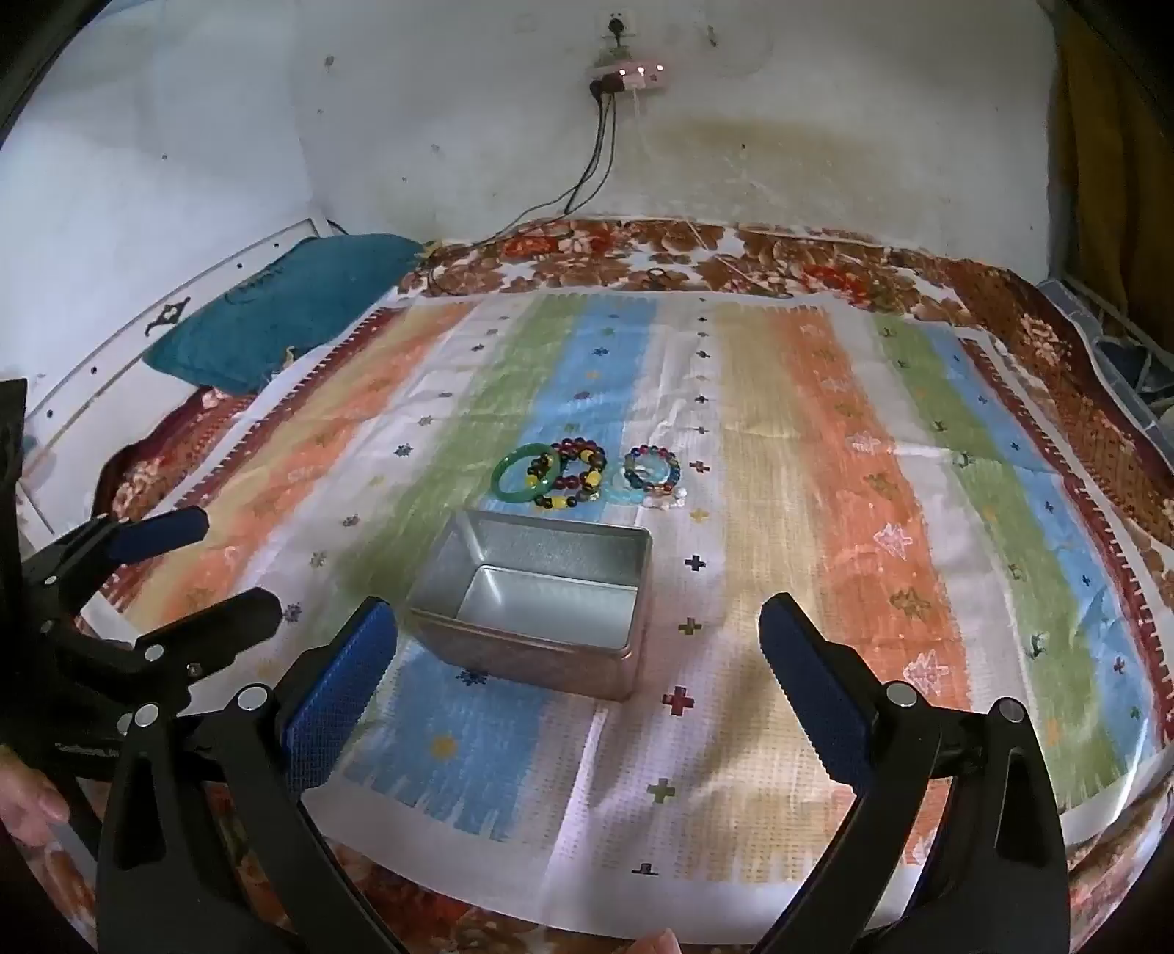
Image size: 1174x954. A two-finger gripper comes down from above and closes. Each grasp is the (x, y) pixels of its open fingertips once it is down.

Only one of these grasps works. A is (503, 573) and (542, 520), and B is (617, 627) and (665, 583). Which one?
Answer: A

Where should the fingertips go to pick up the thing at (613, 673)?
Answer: [[567, 706], [580, 634]]

